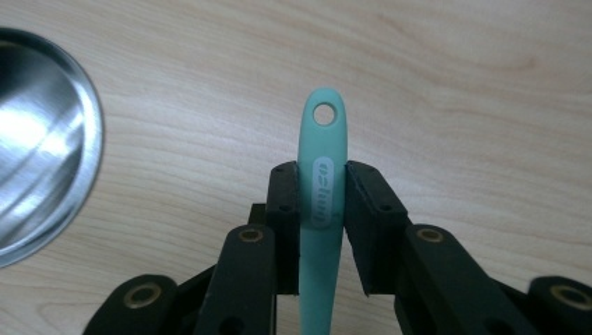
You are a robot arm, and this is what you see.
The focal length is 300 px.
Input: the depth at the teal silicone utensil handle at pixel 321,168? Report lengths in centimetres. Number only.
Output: 10.2
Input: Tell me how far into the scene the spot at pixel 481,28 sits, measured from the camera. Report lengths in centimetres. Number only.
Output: 18.4
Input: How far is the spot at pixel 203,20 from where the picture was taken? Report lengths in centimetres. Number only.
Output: 18.7
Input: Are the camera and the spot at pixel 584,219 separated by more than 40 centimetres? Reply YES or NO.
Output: NO.
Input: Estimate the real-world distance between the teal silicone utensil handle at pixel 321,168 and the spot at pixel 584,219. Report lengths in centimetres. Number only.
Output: 17.2
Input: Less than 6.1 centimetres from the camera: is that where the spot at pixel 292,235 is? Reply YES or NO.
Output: NO.
